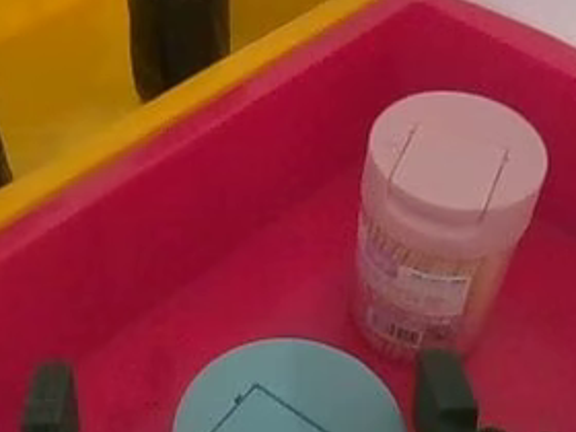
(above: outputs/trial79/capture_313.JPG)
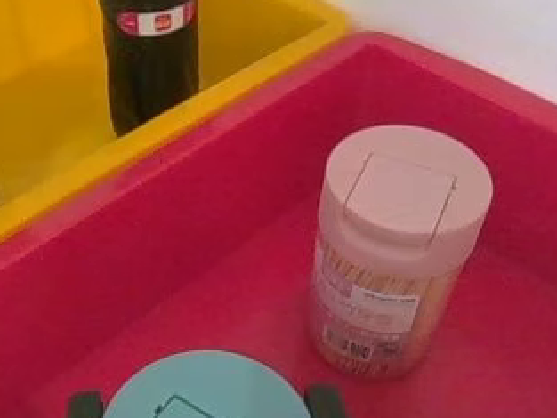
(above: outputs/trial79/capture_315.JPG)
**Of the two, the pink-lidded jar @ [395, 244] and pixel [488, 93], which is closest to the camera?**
the pink-lidded jar @ [395, 244]

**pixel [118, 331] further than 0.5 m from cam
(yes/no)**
no

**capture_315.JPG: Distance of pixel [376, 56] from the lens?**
about 0.298 m

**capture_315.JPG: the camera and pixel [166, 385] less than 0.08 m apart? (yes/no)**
no

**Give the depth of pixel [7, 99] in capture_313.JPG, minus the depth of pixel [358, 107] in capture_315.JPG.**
0.048 m

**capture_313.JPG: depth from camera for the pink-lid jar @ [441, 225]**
about 0.221 m

